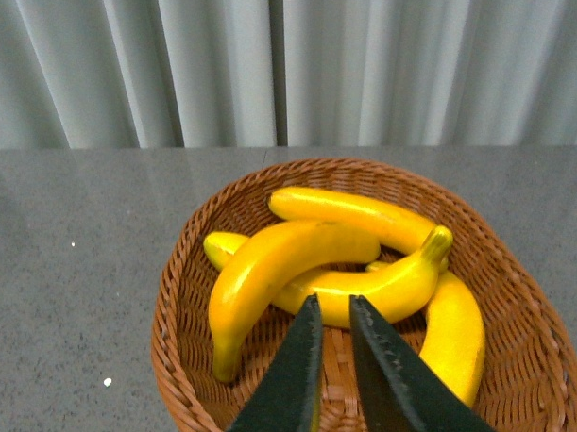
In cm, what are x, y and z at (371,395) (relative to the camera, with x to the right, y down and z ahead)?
(1.7, 3.7, 7.7)

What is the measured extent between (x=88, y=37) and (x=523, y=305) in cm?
63.0

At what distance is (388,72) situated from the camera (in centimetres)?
56.2

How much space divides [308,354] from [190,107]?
56.8 cm

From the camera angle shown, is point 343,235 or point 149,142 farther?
point 149,142

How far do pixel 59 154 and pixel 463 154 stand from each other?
25.23 inches

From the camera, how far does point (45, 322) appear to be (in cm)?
31.1

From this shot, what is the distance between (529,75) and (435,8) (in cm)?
17.8

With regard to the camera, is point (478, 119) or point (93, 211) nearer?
point (93, 211)

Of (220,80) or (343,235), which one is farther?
(220,80)

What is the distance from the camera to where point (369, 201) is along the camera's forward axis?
36.2 centimetres

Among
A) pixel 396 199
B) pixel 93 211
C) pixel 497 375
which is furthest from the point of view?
pixel 93 211

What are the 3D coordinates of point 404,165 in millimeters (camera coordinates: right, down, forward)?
(171, -74, 551)

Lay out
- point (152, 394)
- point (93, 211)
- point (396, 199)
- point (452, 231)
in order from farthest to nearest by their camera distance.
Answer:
point (93, 211) > point (396, 199) > point (452, 231) > point (152, 394)

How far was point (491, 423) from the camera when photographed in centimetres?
21.2

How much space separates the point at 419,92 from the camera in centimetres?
59.4

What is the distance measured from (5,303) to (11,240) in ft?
0.345

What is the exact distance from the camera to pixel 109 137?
0.629m

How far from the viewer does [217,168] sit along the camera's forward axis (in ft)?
1.807

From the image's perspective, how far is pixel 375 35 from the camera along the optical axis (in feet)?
1.737

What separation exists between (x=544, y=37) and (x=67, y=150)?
2.434 ft

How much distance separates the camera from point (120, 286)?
0.344 m

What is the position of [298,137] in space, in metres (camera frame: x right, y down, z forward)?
(0.017, -0.129, 0.618)
